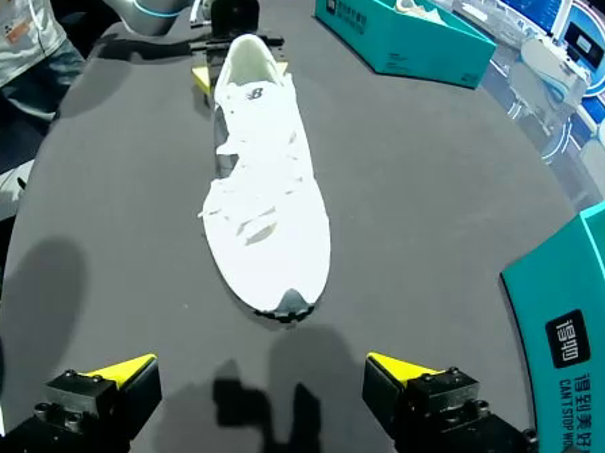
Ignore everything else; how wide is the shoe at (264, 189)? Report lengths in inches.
3.6 in
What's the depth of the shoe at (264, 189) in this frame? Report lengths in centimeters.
22.0 cm
